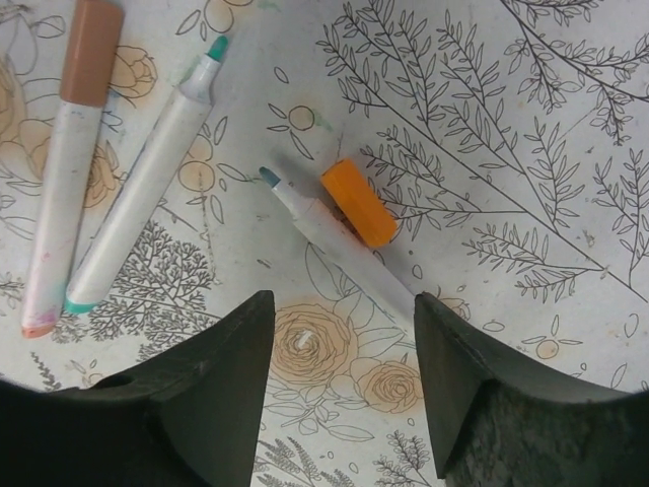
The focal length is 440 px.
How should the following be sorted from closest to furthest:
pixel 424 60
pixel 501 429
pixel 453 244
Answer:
1. pixel 501 429
2. pixel 424 60
3. pixel 453 244

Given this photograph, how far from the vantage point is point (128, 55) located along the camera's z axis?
142 mm

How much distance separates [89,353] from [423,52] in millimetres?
172

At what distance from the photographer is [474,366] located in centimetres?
8.1

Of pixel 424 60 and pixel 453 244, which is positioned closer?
pixel 424 60

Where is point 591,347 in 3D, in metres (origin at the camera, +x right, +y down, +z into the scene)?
(0.109, 0.042, 0.172)

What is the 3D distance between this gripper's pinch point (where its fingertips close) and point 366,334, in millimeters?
32

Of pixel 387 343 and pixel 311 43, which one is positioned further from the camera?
pixel 387 343

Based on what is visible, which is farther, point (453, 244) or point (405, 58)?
point (453, 244)

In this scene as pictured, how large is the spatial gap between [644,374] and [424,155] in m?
0.134

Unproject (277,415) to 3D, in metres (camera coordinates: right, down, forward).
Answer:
(-0.020, 0.075, 0.191)

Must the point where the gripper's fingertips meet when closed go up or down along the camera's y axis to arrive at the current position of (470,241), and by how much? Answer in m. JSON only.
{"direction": "up", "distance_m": 0.020}

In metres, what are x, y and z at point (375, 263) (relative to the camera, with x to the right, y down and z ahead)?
(0.018, 0.007, 0.156)

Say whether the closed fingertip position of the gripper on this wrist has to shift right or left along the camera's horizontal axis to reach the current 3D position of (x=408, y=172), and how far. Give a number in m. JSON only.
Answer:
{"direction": "right", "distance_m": 0.023}

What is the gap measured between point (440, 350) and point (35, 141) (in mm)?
148

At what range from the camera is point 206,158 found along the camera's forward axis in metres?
0.153

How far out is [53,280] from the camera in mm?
163

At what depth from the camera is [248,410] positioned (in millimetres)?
106

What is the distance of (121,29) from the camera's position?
0.139 metres

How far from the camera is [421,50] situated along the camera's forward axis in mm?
137

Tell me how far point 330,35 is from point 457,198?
68mm

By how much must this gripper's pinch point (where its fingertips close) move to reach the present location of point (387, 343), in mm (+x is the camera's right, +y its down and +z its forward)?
(19, 21, 26)

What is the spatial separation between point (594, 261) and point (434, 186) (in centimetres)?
6.8

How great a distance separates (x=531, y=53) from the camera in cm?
13.5

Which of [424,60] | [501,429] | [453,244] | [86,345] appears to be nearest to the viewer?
[501,429]

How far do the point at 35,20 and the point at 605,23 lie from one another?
17.6cm

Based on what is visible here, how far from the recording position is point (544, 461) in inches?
2.11
